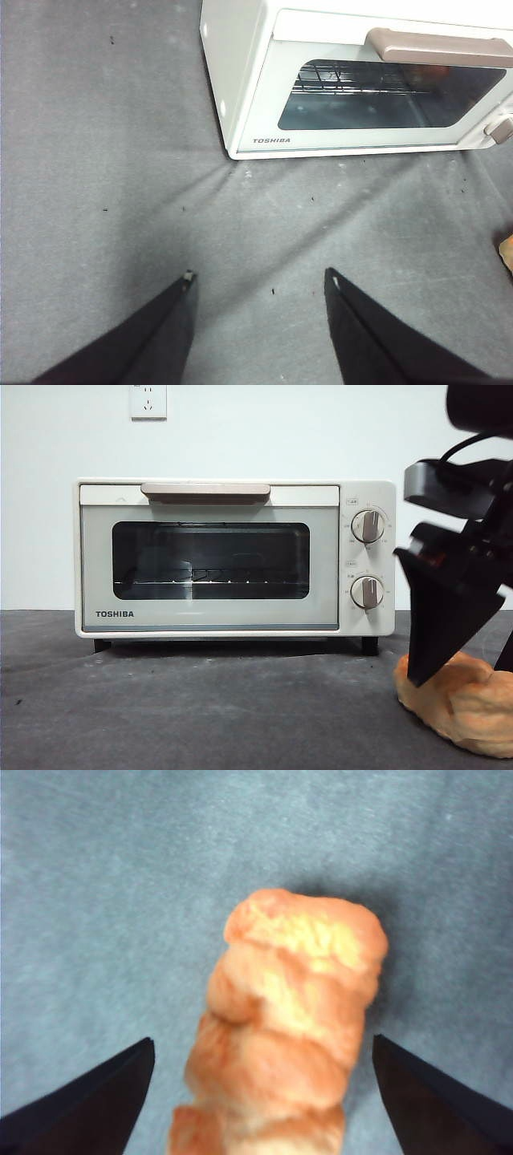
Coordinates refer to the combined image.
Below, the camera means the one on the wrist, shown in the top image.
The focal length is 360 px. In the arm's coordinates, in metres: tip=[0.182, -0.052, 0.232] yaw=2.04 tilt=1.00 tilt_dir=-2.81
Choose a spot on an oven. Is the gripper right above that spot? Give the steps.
Oven: at (265, 105)
Going straight down, the gripper lands at: (207, 383)
Gap right in the picture ≈ 0.023 m
Gap up in the picture ≈ 0.205 m
Picture right, in the arm's axes = (cos(yaw), sin(yaw)) = (cos(2.04), sin(2.04)) = (-0.452, 0.892)
Picture up, in the arm's axes = (-sin(yaw), cos(yaw)) = (-0.892, -0.452)
Move = gap right * picture right + gap up * picture up = 0.023 * (-0.452, 0.892) + 0.205 * (-0.892, -0.452) = (-0.193, -0.072) m
Target = tip + move = (0.182, -0.052) + (-0.193, -0.072) = (-0.011, -0.124) m
Distance to move = sqrt((-0.193)^2 + (-0.072)^2) = 0.206 m
Lined up (within 0.02 m)? 0.206 >= 0.02, so no
